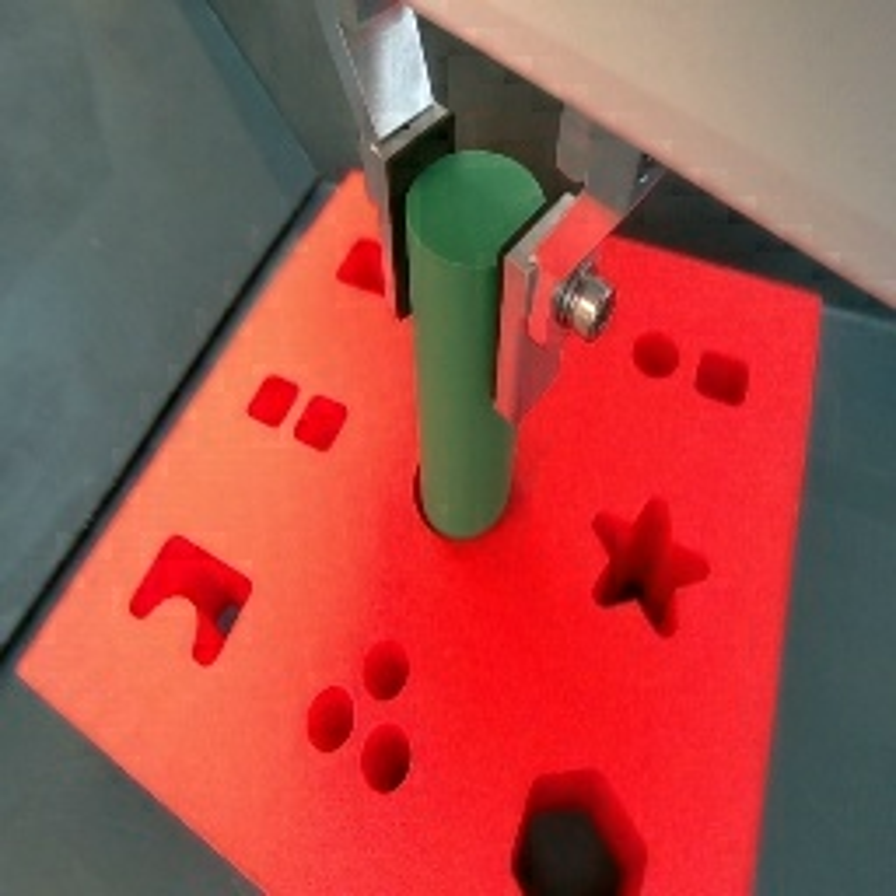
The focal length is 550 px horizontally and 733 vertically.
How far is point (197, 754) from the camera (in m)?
0.164
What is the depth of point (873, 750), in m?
0.187
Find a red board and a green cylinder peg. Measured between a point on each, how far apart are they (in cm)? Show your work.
Red board: at (337, 694), depth ≈ 17.0 cm
Green cylinder peg: at (463, 211), depth ≈ 12.0 cm
Offset across the image ≈ 10.4 cm
Depth offset = 17.0 − 12.0 = 5.0 cm
Distance = √(offset across the image² + depth offset²) = √(10.4² + 5.0²) = 11.5 cm
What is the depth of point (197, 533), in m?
0.200
